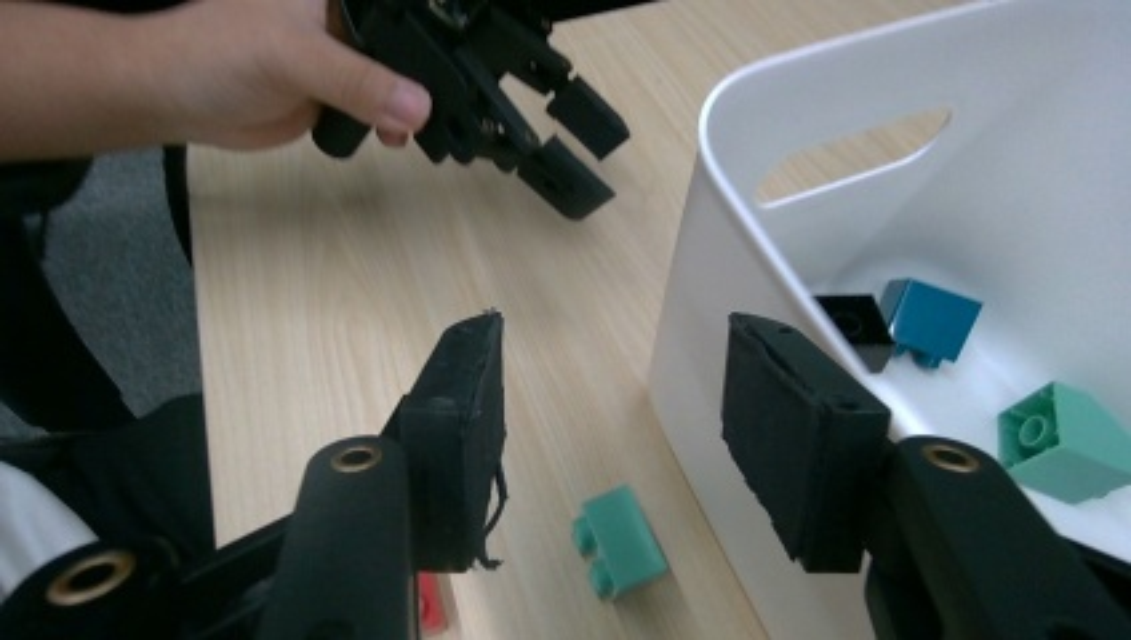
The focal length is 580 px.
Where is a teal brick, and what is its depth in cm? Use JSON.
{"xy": [620, 537], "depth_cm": 20.0}
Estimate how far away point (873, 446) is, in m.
0.070
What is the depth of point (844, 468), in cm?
7.2
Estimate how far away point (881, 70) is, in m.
0.176
